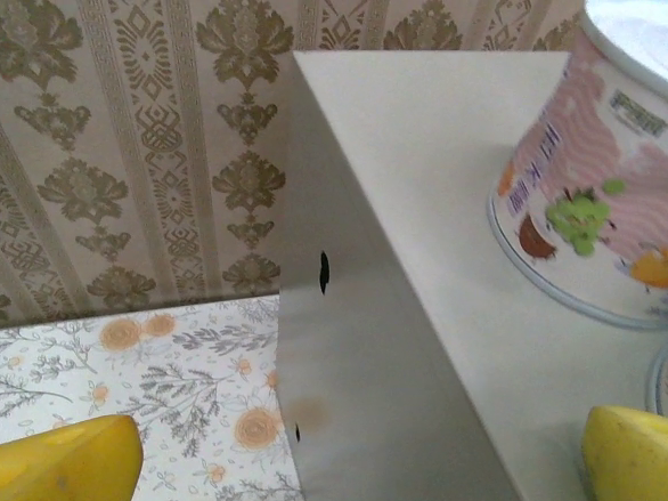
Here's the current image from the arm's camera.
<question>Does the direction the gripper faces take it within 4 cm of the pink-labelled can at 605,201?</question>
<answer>No</answer>
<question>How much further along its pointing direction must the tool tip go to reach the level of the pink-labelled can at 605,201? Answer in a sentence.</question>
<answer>The forward offset of the pink-labelled can at 605,201 from the gripper's fingertips along the gripper's pointing direction is 0.032 m.</answer>
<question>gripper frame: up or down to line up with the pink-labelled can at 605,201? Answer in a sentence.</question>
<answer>In the end effector's frame, the vertical direction toward the pink-labelled can at 605,201 is up.</answer>
